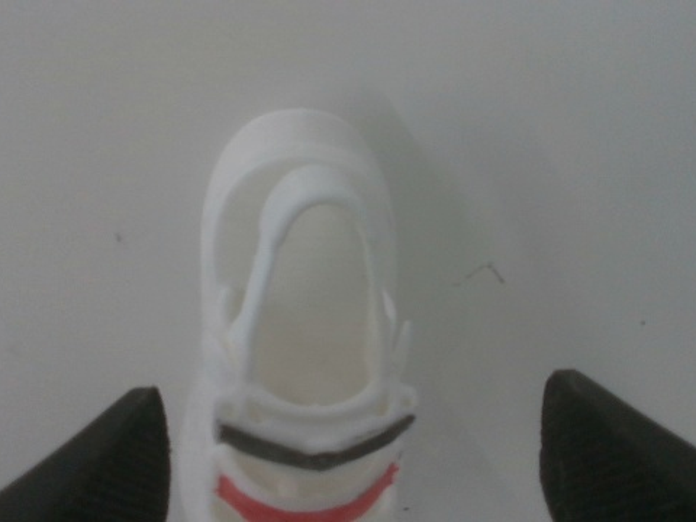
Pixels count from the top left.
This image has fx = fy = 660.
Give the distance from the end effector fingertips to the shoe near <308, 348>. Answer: About 4.6 cm straight-line.
